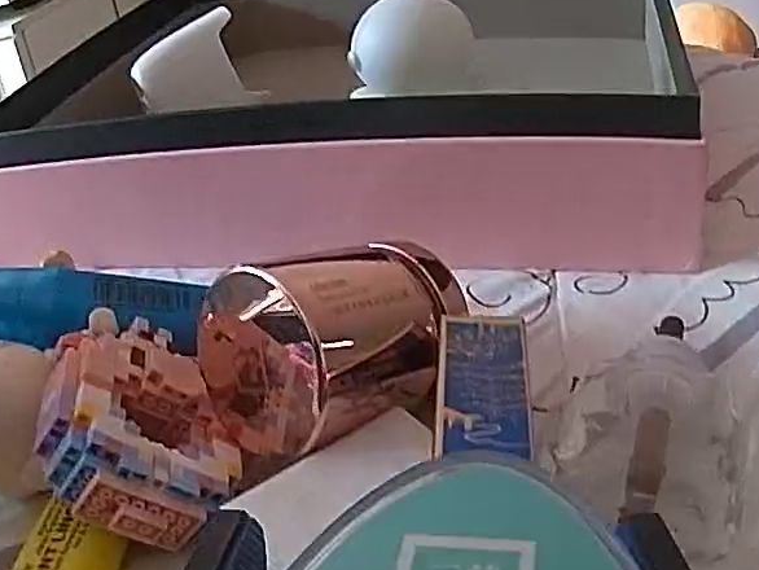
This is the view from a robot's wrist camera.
Actual length of the rose-gold jar at (306, 349), please. I need it in centimetres. Digits only.
=> 6.6
Can I get the width of the rose-gold jar at (306, 349) in centimetres? Digits only.
=> 4.0
Could you estimate how far the rose-gold jar at (306, 349) is from the camera in centimetres? Digits only.
=> 17.2
